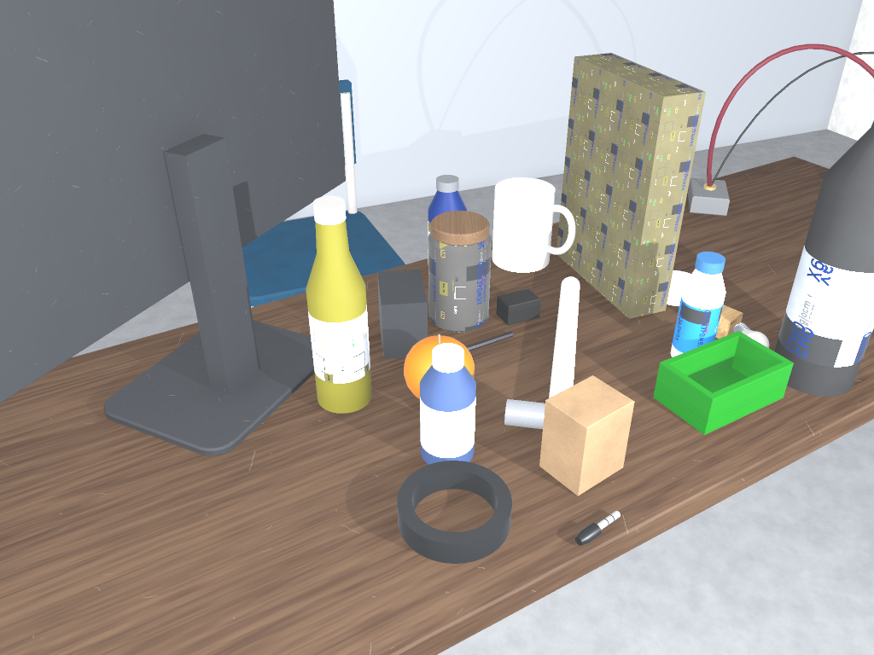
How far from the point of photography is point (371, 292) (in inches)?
41.25

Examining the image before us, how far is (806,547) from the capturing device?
6.010ft

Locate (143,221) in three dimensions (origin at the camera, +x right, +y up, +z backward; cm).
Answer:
(-26.7, 9.7, -70.5)

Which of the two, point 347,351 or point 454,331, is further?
point 454,331

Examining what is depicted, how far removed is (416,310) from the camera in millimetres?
885

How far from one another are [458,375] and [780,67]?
4042 millimetres

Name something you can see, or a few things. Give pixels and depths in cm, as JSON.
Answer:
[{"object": "tray", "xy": [719, 373], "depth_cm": 88.5}]

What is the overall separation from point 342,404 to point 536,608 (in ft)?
3.49

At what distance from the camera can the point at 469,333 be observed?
37.87 inches

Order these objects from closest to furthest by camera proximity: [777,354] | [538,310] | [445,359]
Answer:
[445,359] → [777,354] → [538,310]

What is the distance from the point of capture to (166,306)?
2769 mm

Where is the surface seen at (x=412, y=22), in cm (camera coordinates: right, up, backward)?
(-10.0, 125.0, -317.0)

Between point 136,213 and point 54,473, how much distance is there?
0.27m

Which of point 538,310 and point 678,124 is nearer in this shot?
point 678,124

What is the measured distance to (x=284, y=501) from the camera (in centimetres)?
72.1

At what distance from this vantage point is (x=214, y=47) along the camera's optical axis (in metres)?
0.73

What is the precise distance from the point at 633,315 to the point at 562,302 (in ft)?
0.31

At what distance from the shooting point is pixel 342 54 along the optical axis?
3122mm
